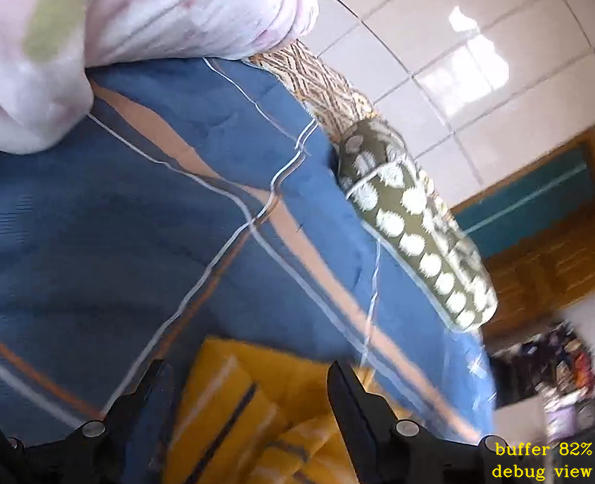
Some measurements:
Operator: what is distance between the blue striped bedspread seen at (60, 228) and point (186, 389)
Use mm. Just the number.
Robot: 112
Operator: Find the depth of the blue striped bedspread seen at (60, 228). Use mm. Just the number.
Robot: 135
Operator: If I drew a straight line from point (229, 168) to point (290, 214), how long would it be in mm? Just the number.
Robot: 76
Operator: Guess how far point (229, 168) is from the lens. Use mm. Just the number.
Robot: 270
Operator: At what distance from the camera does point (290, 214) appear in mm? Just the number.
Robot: 309
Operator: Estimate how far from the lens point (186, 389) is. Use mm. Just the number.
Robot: 145
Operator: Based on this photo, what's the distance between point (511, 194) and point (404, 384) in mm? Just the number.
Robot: 3044
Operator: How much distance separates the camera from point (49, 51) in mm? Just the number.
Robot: 78
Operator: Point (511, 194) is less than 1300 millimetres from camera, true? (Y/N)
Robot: N
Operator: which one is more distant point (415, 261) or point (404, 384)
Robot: point (415, 261)
